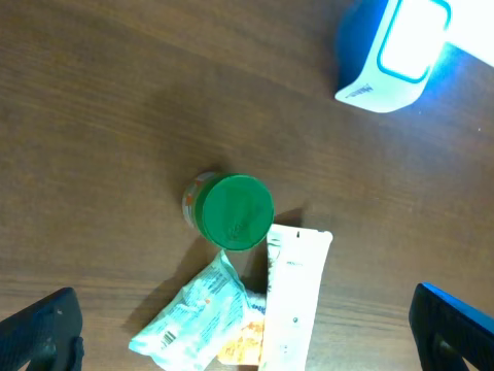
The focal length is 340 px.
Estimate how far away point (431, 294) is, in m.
0.087
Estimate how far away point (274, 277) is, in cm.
36.9
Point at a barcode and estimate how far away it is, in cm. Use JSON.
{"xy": [168, 339], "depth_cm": 32.8}
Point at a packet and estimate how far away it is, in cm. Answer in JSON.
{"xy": [204, 317], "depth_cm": 33.2}
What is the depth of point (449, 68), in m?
0.496
